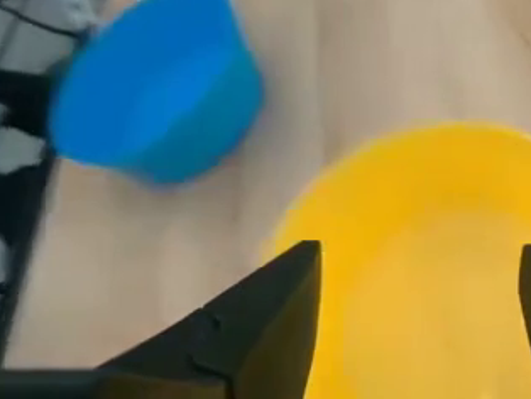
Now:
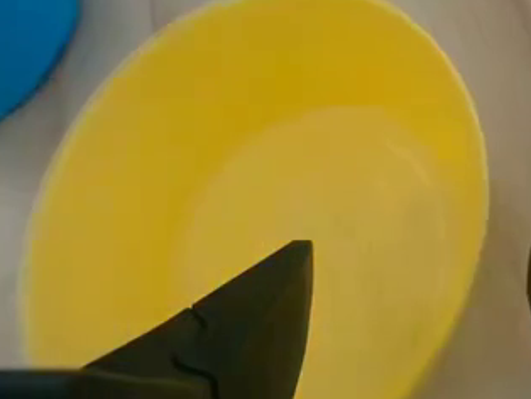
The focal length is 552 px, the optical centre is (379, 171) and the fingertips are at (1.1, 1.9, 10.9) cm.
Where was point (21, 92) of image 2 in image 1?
[208, 161]
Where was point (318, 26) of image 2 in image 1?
[485, 153]
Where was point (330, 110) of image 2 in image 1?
[479, 213]
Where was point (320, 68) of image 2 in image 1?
[478, 182]
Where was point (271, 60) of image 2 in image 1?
[440, 171]
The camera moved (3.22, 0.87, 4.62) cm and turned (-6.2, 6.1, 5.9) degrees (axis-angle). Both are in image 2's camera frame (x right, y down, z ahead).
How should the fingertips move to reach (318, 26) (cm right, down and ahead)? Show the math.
In image 1: (485, 153)
Lens distortion: small
Corrected for the turn = (485, 153) rotated by (6.2, -6.1, -5.9) degrees = (420, 86)
Disparity in x = 420 - 318 = 102 px
Pixels from centre = 420 - 379 = 41 px
Depth = (focal length × move right - pixels from centre × move ahead) / disparity = (552 × 3.22 - 41 × 4.62) / 102 = (1777.44 - 189.42) / 102 = 1588.02 / 102 = 15.6 cm
Right of the camera = (x - centre x) × depth / focal length = (318 - 379) × 15.6 / 552 = -1.7 cm
Down from the camera = (y - centre y) × depth / focal length = (26 - 171) × 15.6 / 552 = -4.1 cm
Offset = (right, down, depth) - fingertips = (-1.7, -4.1, 15.6) - (1.1, 1.9, 10.9) = (-2.8, -6.0, 4.7) cm
Would the fingertips close on that exact spot? no
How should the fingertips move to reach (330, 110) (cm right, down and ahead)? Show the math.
In image 1: (479, 213)
Lens distortion: small
Corrected for the turn = (479, 213) rotated by (6.2, -6.1, -5.9) degrees = (420, 146)
Disparity in x = 420 - 330 = 90 px
Pixels from centre = 420 - 379 = 41 px
Depth = (focal length × move right - pixels from centre × move ahead) / disparity = (552 × 3.22 - 41 × 4.62) / 90 = (1777.44 - 189.42) / 90 = 1588.02 / 90 = 17.6 cm
Right of the camera = (x - centre x) × depth / focal length = (330 - 379) × 17.6 / 552 = -1.6 cm
Down from the camera = (y - centre y) × depth / focal length = (110 - 171) × 17.6 / 552 = -1.9 cm
Offset = (right, down, depth) - fingertips = (-1.6, -1.9, 17.6) - (1.1, 1.9, 10.9) = (-2.7, -3.8, 6.7) cm
Would the fingertips close on that exact spot? no
